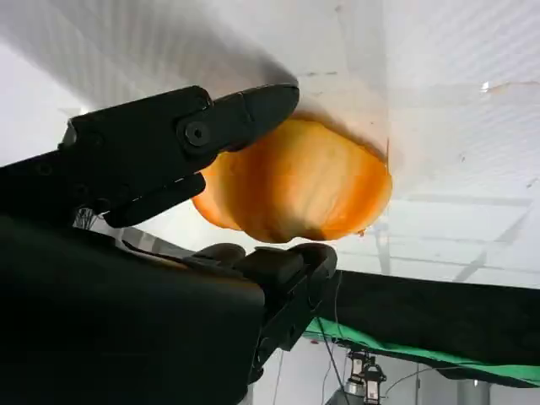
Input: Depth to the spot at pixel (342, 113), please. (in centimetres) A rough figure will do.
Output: 14 centimetres
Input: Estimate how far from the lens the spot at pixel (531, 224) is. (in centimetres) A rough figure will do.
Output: 21 centimetres
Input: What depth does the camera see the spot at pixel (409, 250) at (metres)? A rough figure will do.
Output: 0.32 metres
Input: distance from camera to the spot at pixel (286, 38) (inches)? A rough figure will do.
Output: 4 inches
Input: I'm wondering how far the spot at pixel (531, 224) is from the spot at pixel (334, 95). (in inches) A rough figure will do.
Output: 7 inches
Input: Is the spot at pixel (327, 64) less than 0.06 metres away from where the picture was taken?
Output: no
